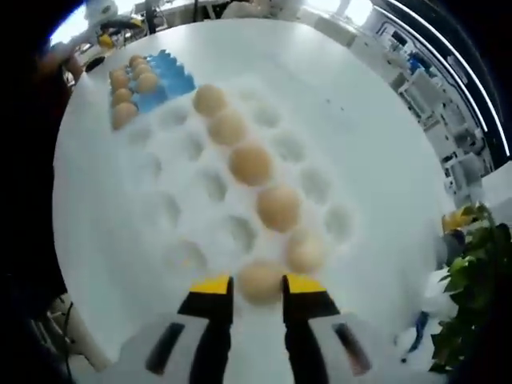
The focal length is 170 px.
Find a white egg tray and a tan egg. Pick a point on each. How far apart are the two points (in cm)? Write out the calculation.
White egg tray: pixel (203, 228), depth ~ 15.0 cm
Tan egg: pixel (278, 203), depth ~ 14.8 cm
Gap in the image plane ~ 7.2 cm
Depth gap = 15.0 - 14.8 = 0.2 cm
Straight-line distance = sqrt(gap in the image plane**2 + depth gap**2) = sqrt(7.2**2 + 0.2**2) = 7.2 cm
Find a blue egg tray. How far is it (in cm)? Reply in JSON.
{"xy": [177, 82], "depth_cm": 19.9}
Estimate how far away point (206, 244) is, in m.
0.151
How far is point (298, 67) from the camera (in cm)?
30.5
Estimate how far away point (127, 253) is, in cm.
14.1
